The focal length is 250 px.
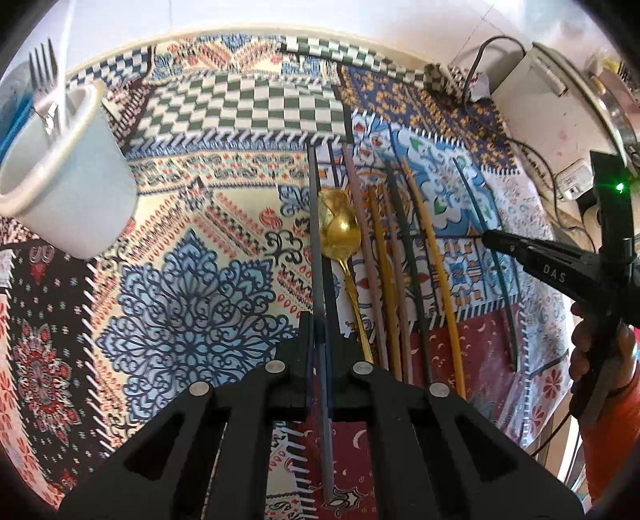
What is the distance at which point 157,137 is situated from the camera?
0.530 ft

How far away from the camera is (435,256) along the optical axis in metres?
0.182

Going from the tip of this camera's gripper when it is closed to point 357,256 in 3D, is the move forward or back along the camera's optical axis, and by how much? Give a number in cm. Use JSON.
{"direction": "forward", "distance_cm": 3.9}

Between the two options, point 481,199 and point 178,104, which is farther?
point 481,199

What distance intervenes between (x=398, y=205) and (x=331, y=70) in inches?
8.30

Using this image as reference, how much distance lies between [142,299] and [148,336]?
0.024 meters

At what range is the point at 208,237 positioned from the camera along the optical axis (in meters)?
0.148

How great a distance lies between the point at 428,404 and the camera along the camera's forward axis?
0.061 metres

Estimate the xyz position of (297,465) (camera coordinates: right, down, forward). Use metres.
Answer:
(-0.015, 0.132, 0.115)

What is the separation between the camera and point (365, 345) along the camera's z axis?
0.149 metres

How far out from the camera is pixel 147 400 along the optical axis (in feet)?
0.345

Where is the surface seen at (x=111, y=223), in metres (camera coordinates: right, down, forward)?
(-0.137, -0.023, 0.117)

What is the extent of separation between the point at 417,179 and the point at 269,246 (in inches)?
5.83

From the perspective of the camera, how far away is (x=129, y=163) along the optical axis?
0.488 ft

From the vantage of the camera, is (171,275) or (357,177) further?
(357,177)

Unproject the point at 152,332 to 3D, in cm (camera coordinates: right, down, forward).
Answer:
(-10.4, 4.6, 12.1)

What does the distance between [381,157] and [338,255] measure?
116 mm

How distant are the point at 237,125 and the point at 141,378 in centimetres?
20.7

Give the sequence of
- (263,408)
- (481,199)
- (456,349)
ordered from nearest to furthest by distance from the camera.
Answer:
(263,408)
(456,349)
(481,199)

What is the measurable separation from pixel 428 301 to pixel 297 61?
304 millimetres

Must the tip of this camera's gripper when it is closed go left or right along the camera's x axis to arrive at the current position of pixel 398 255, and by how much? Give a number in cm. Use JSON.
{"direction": "right", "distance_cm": 5.8}

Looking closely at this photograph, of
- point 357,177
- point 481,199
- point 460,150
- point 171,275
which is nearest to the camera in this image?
point 171,275

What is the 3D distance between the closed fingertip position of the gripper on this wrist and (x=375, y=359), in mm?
52

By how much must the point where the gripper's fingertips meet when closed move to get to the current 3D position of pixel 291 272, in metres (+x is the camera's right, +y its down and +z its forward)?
(-0.018, -0.026, 0.025)

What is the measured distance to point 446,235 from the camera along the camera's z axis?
0.197m

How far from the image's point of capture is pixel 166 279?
0.435 feet
